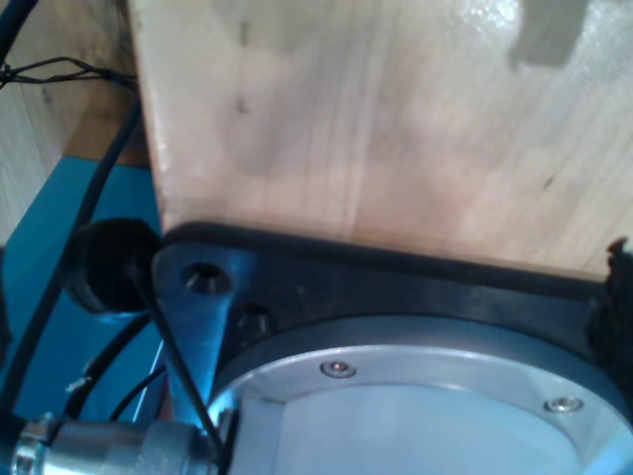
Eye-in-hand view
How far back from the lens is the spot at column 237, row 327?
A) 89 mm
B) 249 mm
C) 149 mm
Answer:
C
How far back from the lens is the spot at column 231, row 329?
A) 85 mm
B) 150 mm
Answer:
B
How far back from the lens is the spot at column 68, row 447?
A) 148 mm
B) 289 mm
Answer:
A
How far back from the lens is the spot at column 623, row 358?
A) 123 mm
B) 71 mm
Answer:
A
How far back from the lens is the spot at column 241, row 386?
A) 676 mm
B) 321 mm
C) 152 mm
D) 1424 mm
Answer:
C
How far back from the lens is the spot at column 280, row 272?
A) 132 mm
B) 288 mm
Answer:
A
